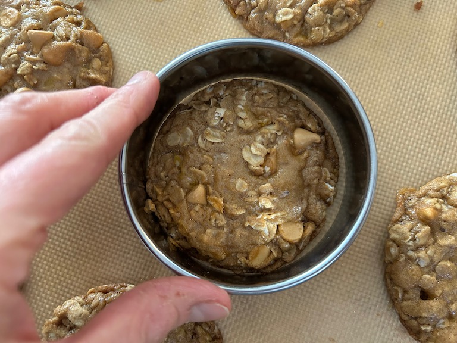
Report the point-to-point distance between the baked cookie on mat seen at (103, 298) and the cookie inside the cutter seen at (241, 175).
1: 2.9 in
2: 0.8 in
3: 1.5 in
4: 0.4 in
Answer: 1
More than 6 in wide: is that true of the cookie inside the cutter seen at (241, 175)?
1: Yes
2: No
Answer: 2
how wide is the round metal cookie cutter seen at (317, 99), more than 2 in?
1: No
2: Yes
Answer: 2
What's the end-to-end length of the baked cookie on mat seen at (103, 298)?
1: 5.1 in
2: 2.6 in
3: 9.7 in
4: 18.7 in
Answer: 2
